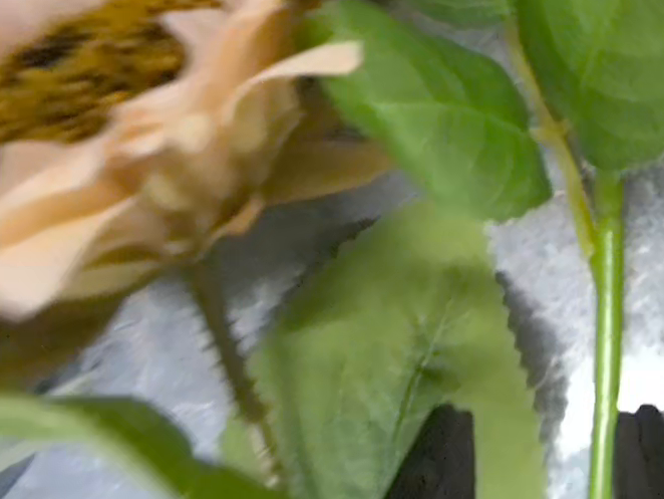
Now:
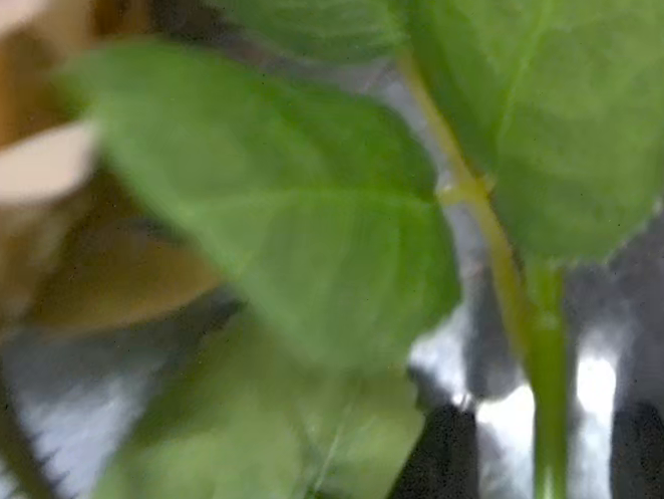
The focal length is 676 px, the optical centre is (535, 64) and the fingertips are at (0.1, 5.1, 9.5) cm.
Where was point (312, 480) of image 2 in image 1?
[420, 359]
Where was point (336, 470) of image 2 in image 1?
[439, 351]
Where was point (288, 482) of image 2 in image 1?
[402, 360]
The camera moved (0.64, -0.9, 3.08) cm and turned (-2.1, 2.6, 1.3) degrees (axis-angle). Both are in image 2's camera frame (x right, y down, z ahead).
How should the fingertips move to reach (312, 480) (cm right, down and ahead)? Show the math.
Same point in image 1: (420, 359)
Lens distortion: small
With the camera's turn undone = (420, 359) rotated by (2.1, -2.6, -1.3) degrees = (397, 335)
Disparity in y = 335 - 480 = -145 px
Pixels from centre = 335 - 64 = 271 px
Depth = (focal length × move down - pixels from centre × move ahead) / disparity = (676 × (-0.9) - 271 × 3.08) / (-145) = (-608.4 - 834.68) / (-145) = -1443.08 / (-145) = 10.0 cm
Right of the camera ≈ -3.3 cm
Down from the camera ≈ 5.7 cm
From the fingertips = (right, down, depth) - fingertips = (-3.3, 5.7, 10.0) - (0.1, 5.1, 9.5) = (-3.4, 0.6, 0.5) cm
Would closing now pinch that exact spot? maybe
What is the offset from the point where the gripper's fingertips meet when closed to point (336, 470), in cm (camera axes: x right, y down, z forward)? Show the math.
Same point in image 1: (439, 351)
Lens distortion: small
With the camera's turn undone = (439, 351) rotated by (2.1, -2.6, -1.3) degrees = (415, 327)
Disparity in y = 327 - 470 = -143 px
Pixels from centre = 327 - 64 = 263 px
Depth = (focal length × move down - pixels from centre × move ahead) / disparity = (676 × (-0.9) - 263 × 3.08) / (-143) = (-608.4 - 810.04) / (-143) = -1418.44 / (-143) = 9.9 cm
Right of the camera ≈ -2.9 cm
Down from the camera ≈ 5.6 cm
From the fingertips = (right, down, depth) - fingertips = (-2.9, 5.6, 9.9) - (0.1, 5.1, 9.5) = (-3.0, 0.5, 0.4) cm
Would closing now pinch that exact spot? maybe
